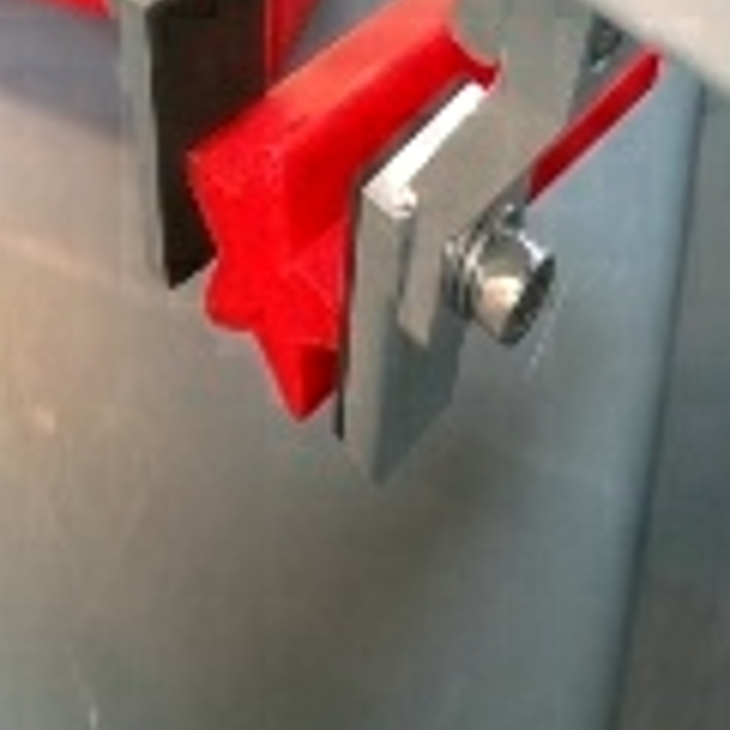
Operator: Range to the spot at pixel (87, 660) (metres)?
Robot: The spot at pixel (87, 660) is at a depth of 0.168 m.
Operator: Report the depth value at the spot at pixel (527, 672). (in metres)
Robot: The distance between the camera and the spot at pixel (527, 672) comes out to 0.180 m.
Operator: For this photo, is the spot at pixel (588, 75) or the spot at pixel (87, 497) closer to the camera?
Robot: Weighing the spot at pixel (588, 75) against the spot at pixel (87, 497) for camera distance, the nearer is the spot at pixel (588, 75).
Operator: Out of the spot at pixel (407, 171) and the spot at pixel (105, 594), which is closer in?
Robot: Comparing how far the spot at pixel (407, 171) and the spot at pixel (105, 594) are from the camera, the nearer is the spot at pixel (407, 171).
